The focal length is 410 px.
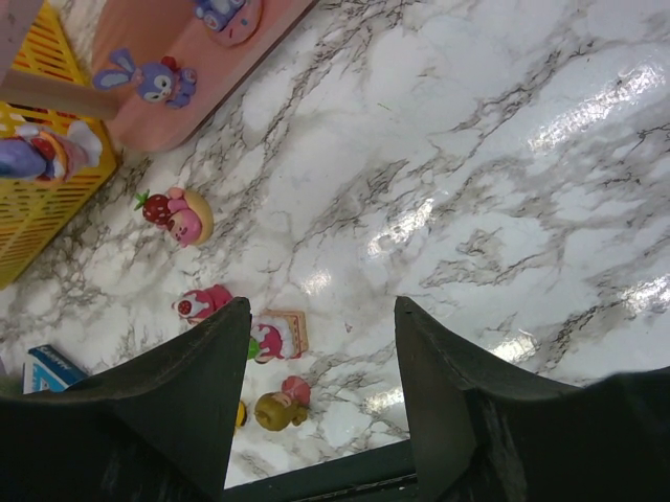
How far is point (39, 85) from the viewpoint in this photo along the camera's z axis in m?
0.379

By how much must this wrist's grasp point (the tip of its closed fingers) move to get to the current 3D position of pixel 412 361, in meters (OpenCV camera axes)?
(0.027, 0.010, -0.037)

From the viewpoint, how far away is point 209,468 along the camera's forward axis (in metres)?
0.101

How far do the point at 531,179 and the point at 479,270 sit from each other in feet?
0.244

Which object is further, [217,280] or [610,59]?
[217,280]

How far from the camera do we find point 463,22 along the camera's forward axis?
29.6 cm

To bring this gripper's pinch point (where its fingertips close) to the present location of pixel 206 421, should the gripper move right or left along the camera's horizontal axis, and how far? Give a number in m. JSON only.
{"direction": "left", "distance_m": 0.025}

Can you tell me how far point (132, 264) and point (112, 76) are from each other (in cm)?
25.3

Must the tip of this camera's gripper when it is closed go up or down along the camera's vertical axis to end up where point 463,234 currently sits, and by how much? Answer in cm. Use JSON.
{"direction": "up", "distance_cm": 3.4}

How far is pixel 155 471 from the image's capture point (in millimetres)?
71

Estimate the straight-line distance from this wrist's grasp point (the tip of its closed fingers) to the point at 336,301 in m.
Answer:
0.227

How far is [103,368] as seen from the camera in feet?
1.884

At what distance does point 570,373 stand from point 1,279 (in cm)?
75.9

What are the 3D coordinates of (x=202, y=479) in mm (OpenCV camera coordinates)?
(-32, 53, 95)

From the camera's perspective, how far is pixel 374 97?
33.5 centimetres

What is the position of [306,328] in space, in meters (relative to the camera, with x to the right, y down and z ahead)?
(-0.030, 0.073, 0.394)

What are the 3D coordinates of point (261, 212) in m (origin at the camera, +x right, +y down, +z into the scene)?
(-0.075, -0.040, 0.405)

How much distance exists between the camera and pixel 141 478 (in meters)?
0.068

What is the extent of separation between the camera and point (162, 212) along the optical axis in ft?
1.342

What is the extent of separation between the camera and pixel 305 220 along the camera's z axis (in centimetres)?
38.1

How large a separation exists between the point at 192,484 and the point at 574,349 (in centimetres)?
27.8

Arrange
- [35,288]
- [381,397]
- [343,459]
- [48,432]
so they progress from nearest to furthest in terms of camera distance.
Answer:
[48,432] → [381,397] → [343,459] → [35,288]

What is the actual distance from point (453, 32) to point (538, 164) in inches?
4.55

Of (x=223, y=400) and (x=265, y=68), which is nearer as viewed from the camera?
(x=223, y=400)

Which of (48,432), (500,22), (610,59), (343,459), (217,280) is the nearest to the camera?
(48,432)

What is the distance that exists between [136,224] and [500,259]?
0.419 meters

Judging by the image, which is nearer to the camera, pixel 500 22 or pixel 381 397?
pixel 500 22
